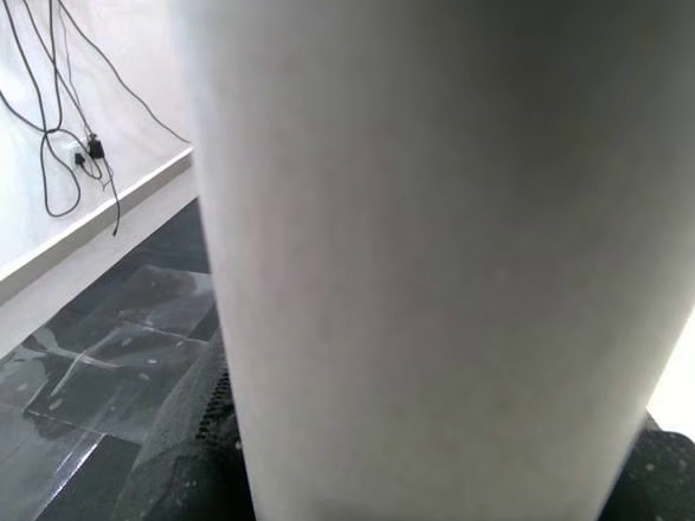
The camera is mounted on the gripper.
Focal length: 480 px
The distance between the camera and the spot at (130, 271) comes out to 28.1 cm.
From the look of it, the spot at (0, 364) is 22.2 cm from the camera.
The camera is separated from the spot at (616, 177) by 3.8 cm.
The estimated depth of the spot at (71, 446) from the camera is 18.4 cm.
The camera is separated from the spot at (42, 503) by 16.6 cm.
